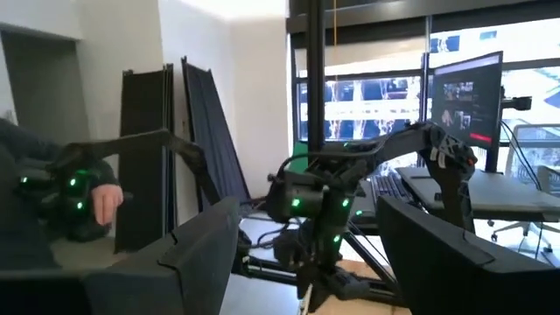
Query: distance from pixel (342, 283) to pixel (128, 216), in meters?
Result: Close to 2.989 m.
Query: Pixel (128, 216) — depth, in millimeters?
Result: The camera is 2856 mm from pixel (128, 216).
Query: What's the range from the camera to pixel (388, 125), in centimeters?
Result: Pixel (388, 125) sits about 354.2 cm away.
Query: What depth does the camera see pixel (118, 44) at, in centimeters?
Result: I'd say 288.9 cm.
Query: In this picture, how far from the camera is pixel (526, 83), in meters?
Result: 3.022 m or so.
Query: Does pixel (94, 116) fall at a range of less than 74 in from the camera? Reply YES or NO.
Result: NO
